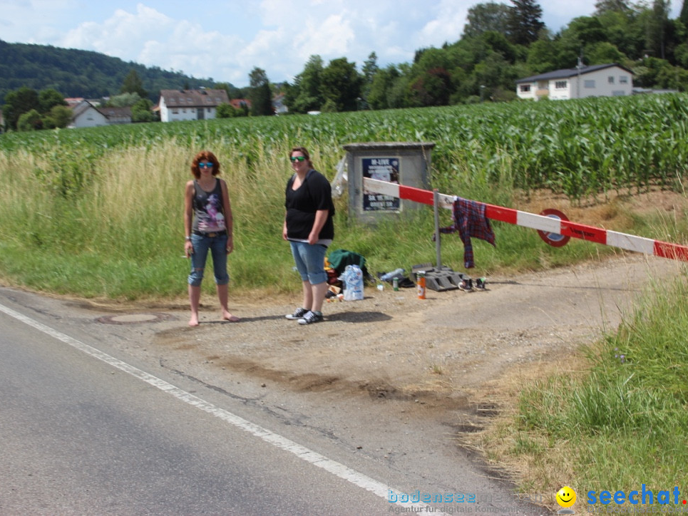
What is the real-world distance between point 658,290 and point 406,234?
596cm

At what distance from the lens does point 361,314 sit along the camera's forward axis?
8.63 metres

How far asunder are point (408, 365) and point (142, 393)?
7.29 ft

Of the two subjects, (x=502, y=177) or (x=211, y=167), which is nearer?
(x=211, y=167)

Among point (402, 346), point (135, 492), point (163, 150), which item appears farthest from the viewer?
point (163, 150)

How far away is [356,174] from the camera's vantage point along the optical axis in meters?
11.9

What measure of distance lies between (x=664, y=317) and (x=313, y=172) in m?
3.88

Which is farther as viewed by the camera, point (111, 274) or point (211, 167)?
point (111, 274)

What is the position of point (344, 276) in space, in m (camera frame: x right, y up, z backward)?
(0.01, -0.23, -9.47)

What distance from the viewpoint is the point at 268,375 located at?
6.49 meters

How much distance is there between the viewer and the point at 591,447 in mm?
4397

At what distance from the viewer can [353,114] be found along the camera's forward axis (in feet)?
150

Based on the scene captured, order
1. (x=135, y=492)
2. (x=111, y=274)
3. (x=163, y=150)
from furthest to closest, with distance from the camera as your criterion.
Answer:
(x=163, y=150) → (x=111, y=274) → (x=135, y=492)

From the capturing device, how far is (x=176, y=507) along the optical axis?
157 inches

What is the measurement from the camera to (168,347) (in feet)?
24.7

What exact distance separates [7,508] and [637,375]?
398 cm

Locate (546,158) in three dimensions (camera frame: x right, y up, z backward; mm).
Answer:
(3557, 1748, -13382)

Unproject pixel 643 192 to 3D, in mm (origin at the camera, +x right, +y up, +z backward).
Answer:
(5263, 1147, -13412)

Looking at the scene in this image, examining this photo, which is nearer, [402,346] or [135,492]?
[135,492]

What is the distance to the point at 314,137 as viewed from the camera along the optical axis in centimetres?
1713

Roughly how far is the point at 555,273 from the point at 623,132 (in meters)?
5.88

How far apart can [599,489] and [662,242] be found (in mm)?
4132

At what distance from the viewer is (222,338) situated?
25.7 ft
